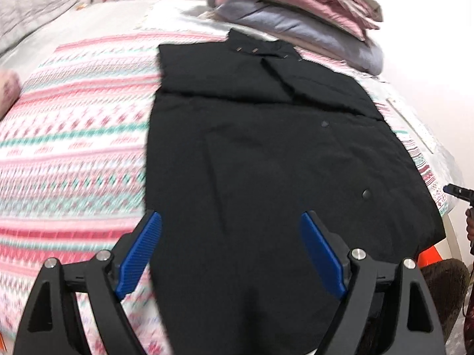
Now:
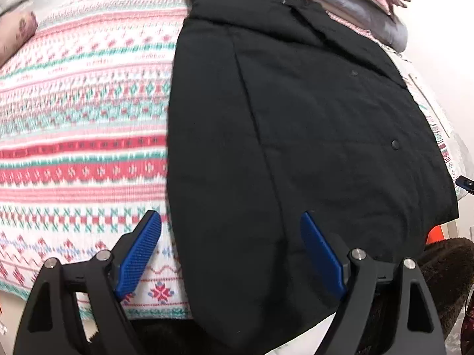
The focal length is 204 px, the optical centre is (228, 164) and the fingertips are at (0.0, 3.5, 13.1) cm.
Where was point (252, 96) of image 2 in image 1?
[218, 180]
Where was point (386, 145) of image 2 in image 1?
[357, 198]
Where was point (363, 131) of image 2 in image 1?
[330, 192]
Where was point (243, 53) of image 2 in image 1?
[211, 131]
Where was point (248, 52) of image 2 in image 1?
[215, 128]
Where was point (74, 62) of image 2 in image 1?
[57, 142]
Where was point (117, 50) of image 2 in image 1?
[95, 131]
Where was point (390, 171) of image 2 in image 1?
[359, 225]
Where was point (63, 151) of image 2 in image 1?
[61, 238]
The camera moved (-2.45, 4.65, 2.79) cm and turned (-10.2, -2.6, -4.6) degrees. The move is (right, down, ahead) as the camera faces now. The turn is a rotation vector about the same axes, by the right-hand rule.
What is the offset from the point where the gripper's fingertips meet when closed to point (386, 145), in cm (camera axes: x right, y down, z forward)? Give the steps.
Same point in image 1: (357, 198)
Lens distortion: too large to triangulate
Depth by eye ≈ 21.7 cm
Right of the camera ≈ 21.8 cm
Down from the camera ≈ -2.7 cm
Offset = (right, down, depth) - fingertips = (21.8, -2.7, 21.7) - (0.0, 3.5, 13.1) = (21.8, -6.2, 8.6) cm
Between the fingers? no
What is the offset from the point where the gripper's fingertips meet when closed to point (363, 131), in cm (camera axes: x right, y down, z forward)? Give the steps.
Same point in image 1: (330, 192)
Lens distortion: too large to triangulate
Depth by eye ≈ 21.5 cm
Right of the camera ≈ 17.1 cm
Down from the camera ≈ -4.2 cm
Offset = (right, down, depth) - fingertips = (17.1, -4.2, 21.5) - (0.0, 3.5, 13.1) = (17.1, -7.7, 8.4) cm
Between the fingers? no
